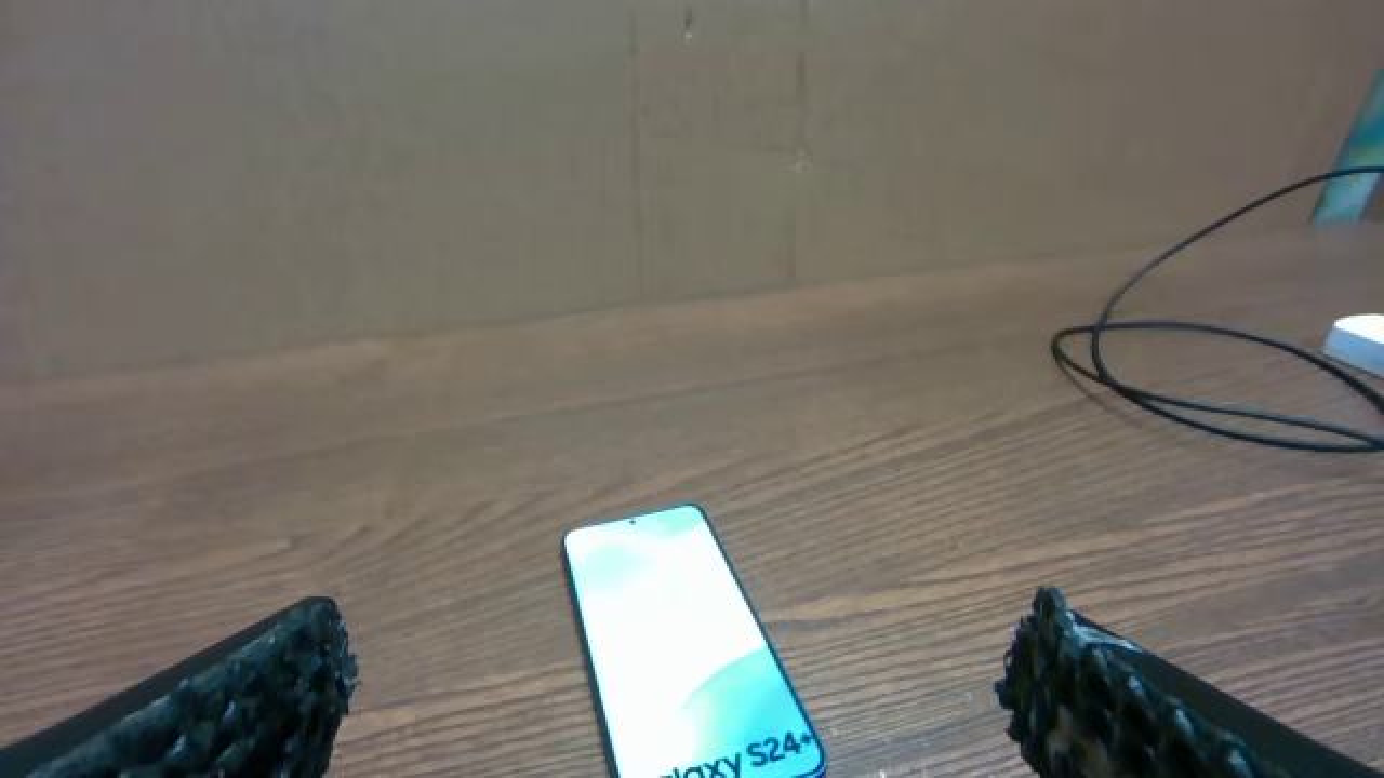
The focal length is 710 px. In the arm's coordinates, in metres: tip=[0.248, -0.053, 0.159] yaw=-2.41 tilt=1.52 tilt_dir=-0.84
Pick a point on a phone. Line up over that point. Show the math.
Phone: pixel (682, 636)
Going straight down, the gripper lands: below the image
Error right in the image ≈ -0.004 m
Error up in the image ≈ 0.144 m
Image right, in the arm's axes = (cos(yaw), sin(yaw)) = (cos(-2.41), sin(-2.41)) = (-0.744, -0.668)
Image up, in the arm's axes = (-sin(yaw), cos(yaw)) = (0.668, -0.744)
Move = error right × image right + error up × image up = -0.004 × (-0.744, -0.668) + 0.144 × (0.668, -0.744) = (0.099, -0.104) m
Goal = tip + move = (0.248, -0.053) + (0.099, -0.104) = (0.347, -0.157) m
Length of the move = √(0.099² + (-0.104)²) = 0.144 m
Lined up before the move (within 0.02 m)? 0.144 ≥ 0.02, so no
